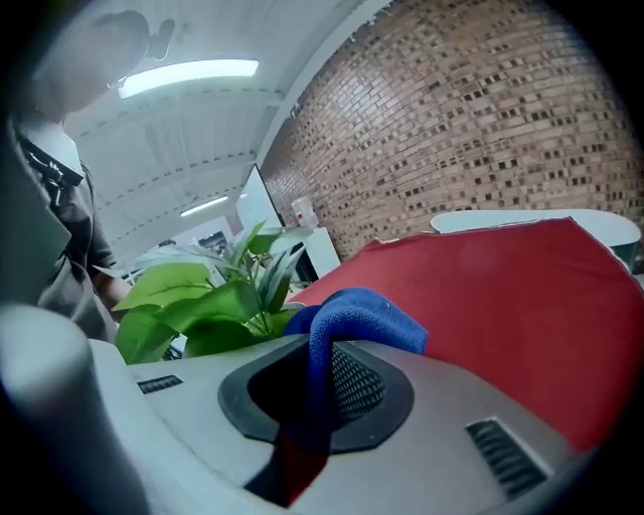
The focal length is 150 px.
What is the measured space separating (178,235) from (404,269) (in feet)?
24.15

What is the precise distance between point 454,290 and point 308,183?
2.75 metres

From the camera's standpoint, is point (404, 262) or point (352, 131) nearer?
point (404, 262)

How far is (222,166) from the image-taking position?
10.860ft

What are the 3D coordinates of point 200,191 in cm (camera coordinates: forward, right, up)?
(410.3, -395.8, 224.5)

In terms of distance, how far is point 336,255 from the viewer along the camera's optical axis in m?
2.63

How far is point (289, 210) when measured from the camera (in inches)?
137.02

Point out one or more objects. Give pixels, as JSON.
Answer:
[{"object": "blue cloth", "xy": [352, 316]}]

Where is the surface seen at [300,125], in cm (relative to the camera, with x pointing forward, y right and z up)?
(201.2, -30.2, 218.6)

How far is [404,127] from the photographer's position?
1.10 metres

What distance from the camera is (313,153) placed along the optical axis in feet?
6.98

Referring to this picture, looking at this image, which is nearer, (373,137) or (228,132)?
(373,137)

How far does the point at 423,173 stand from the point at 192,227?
7.39 m

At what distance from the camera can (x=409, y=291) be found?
0.29m

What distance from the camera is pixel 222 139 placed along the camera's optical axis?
2.57 metres

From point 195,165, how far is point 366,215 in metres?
4.29

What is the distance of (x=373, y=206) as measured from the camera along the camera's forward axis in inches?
71.99

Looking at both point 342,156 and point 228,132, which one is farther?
point 228,132
